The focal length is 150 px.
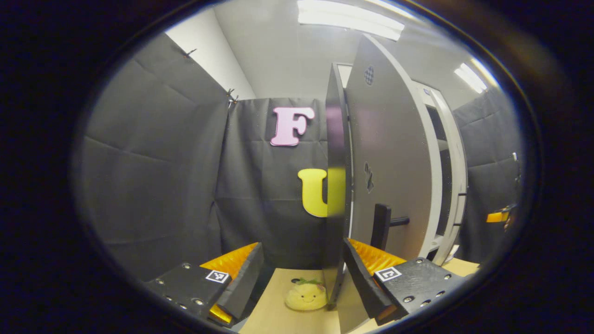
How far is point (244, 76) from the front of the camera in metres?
1.477

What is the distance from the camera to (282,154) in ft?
2.847

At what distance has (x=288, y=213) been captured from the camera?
2.710 ft

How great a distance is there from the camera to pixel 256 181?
0.854 m

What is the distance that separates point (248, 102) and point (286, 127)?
380 mm

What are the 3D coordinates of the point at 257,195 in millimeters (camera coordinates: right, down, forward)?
(-242, 189, 843)

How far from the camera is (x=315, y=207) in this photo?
2.717 ft

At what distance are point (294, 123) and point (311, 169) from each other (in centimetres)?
34.5

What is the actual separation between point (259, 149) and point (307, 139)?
30.4cm

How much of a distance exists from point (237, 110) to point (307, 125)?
0.514 metres

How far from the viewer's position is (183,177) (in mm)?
547

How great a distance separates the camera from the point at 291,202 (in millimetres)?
833

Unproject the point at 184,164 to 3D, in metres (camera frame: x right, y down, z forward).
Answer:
(-0.547, -0.019, 0.558)

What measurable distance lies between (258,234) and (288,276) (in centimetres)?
39.1

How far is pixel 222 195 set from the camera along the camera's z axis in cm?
85.1

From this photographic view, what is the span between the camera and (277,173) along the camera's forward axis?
854 millimetres

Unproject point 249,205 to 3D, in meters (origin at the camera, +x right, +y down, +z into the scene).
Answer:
(-0.291, 0.255, 0.835)

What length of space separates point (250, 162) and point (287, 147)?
244 millimetres
